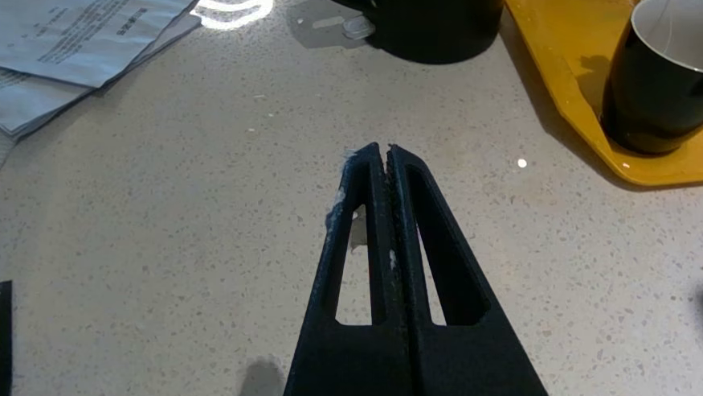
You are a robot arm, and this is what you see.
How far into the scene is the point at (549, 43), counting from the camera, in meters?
roughly 0.473m
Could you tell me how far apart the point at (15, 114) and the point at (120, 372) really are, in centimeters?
roughly 24.9cm
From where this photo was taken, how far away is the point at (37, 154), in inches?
roughly 16.5in
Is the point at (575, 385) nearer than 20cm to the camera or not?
no
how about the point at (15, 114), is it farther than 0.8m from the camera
no
